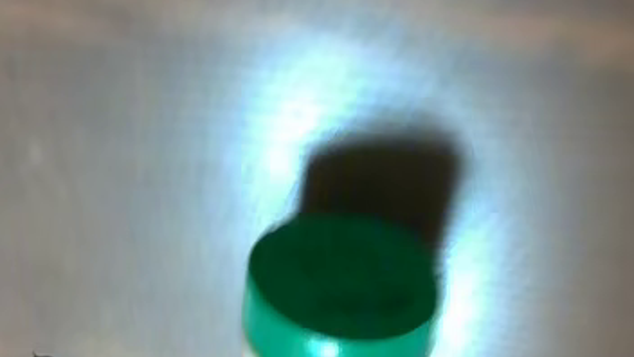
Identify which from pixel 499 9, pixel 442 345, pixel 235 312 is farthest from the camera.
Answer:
pixel 235 312

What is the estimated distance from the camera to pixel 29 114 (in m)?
0.238

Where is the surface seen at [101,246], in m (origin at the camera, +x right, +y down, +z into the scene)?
(-0.095, 0.030, 0.264)

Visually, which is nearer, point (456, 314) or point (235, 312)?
point (456, 314)

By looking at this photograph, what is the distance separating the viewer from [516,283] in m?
0.219

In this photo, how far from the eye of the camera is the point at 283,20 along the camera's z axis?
0.193m

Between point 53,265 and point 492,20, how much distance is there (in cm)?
22.3

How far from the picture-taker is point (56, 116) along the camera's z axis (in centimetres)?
23.5

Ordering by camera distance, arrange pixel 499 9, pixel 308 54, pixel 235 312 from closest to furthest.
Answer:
pixel 499 9 < pixel 308 54 < pixel 235 312

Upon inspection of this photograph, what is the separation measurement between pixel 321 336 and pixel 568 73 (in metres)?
0.110

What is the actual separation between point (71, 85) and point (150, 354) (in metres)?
0.140

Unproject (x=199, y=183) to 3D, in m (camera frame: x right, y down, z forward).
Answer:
(-0.046, 0.002, 0.234)

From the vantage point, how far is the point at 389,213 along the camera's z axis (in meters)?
0.218

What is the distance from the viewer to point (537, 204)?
20.1cm

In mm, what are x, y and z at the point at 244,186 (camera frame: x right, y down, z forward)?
(-28, 3, 229)

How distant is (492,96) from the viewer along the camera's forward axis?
18.7 cm

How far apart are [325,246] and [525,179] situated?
7.2 cm

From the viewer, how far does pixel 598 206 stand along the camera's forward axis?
19.5 centimetres

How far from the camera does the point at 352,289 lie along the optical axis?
0.597ft

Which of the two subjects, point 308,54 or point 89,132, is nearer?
point 308,54

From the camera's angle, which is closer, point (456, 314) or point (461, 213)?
point (461, 213)

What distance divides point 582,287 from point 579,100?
0.246 ft

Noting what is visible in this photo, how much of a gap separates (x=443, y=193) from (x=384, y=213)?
0.079 feet
